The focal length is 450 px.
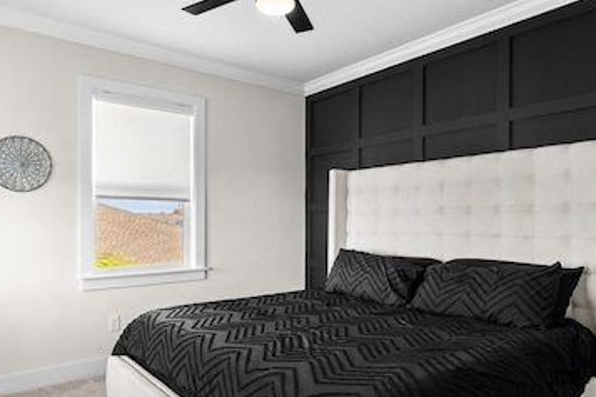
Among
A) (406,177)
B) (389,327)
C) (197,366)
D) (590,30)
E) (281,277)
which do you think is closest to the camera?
(197,366)

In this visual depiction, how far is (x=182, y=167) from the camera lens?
397 centimetres

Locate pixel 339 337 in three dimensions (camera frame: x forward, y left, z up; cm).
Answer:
(211, -19, -66)

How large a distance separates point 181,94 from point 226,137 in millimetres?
557

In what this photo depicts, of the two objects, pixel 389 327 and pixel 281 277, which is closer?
pixel 389 327

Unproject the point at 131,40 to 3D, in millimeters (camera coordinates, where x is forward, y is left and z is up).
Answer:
(3617, 1324, 1229)

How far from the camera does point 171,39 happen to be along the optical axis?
361cm

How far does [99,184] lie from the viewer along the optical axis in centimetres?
350

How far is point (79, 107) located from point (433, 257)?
2.86m

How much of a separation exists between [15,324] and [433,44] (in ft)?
12.2

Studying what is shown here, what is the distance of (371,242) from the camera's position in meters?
3.85

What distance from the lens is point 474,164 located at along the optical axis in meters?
3.27

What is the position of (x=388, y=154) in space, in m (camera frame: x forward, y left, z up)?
(4.10, -0.78, 0.38)

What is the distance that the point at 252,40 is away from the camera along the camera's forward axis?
12.1ft

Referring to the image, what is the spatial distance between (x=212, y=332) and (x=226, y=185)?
7.26 ft

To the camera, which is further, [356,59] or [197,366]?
[356,59]

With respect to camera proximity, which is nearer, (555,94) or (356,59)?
(555,94)

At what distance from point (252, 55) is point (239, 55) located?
0.38ft

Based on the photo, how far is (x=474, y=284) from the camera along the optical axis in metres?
2.70

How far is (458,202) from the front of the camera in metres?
3.33

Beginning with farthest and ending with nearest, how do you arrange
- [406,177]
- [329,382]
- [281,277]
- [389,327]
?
1. [281,277]
2. [406,177]
3. [389,327]
4. [329,382]

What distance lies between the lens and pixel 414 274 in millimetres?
3150

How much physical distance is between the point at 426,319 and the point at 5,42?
10.7 feet
